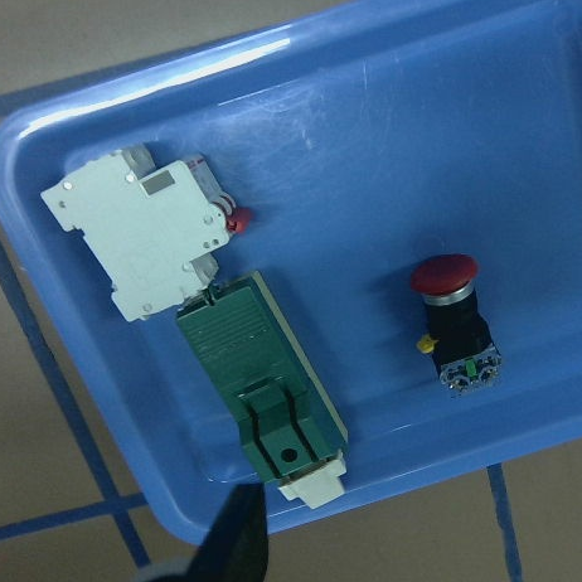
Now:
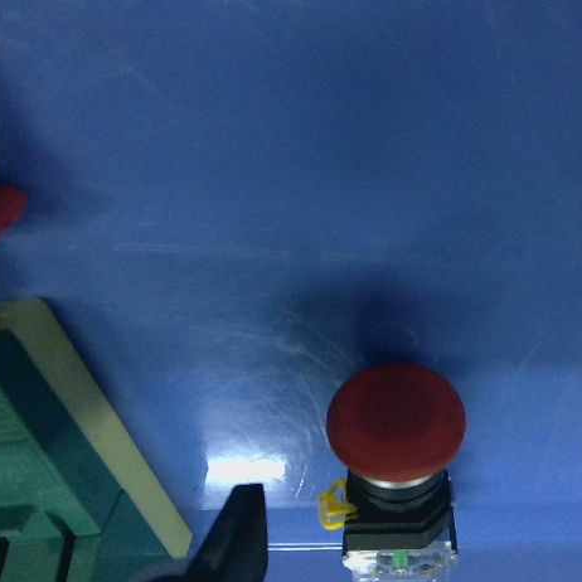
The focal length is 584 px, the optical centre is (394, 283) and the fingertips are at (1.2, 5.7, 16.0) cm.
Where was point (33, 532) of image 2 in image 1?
[270, 401]
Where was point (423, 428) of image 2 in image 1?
[456, 267]
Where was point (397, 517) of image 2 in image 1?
[459, 331]
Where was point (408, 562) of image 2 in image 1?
[476, 370]
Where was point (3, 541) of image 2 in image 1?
[255, 412]
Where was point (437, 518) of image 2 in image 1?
[482, 331]
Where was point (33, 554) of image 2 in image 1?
[273, 414]
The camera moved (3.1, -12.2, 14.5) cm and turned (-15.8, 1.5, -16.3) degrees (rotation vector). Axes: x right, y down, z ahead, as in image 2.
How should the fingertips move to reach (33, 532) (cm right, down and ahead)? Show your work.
Same point in image 1: (270, 401)
Lens distortion: small
Without the rotation = (270, 401) rotated by (15.8, -1.5, 16.3) degrees = (250, 199)
Disparity in y = 199 − 532 = -333 px
Pixels from centre = 199 − 283 = -84 px
Depth = (focal length × move down − pixels from centre × move ahead) ÷ disparity = (584 × (-12.2) − (-84) × 14.5) ÷ (-333) = (-7124.8 − (-1218)) ÷ (-333) = -5906.8 ÷ (-333) = 17.7 cm
Right of the camera = (x − centre x) × depth ÷ focal length = (33 − 394) × 17.7 ÷ 584 = -10.9 cm
Down from the camera = (y − centre y) × depth ÷ focal length = (532 − 283) × 17.7 ÷ 584 = 7.5 cm
From the fingertips = (right, down, depth) − fingertips = (-10.9, 7.5, 17.7) − (1.2, 5.7, 16.0) = (-12.1, 1.8, 1.7) cm
Between the fingers? no
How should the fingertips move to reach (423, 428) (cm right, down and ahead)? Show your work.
Same point in image 1: (456, 267)
Lens distortion: small
Without the rotation = (456, 267) rotated by (15.8, -1.5, 16.3) degrees = (469, 120)
Disparity in y = 120 − 428 = -308 px
Pixels from centre = 120 − 283 = -163 px
Depth = (focal length × move down − pixels from centre × move ahead) ÷ disparity = (584 × (-12.2) − (-163) × 14.5) ÷ (-308) = (-7124.8 − (-2363.5)) ÷ (-308) = -4761.3 ÷ (-308) = 15.5 cm
Right of the camera = (x − centre x) × depth ÷ focal length = (423 − 394) × 15.5 ÷ 584 = 0.8 cm
Down from the camera = (y − centre y) × depth ÷ focal length = (428 − 283) × 15.5 ÷ 584 = 3.8 cm
From the fingertips = (right, down, depth) − fingertips = (0.8, 3.8, 15.5) − (1.2, 5.7, 16.0) = (-0.4, -1.9, -0.5) cm
Between the fingers? no
